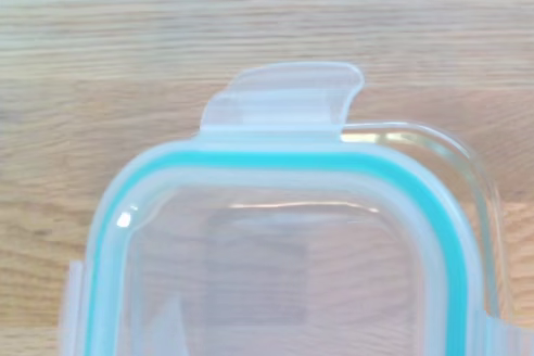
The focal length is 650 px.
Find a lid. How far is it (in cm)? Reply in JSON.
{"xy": [283, 265], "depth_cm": 26.5}
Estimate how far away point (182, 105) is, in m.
0.280
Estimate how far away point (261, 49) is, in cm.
28.8
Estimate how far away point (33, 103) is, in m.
0.276
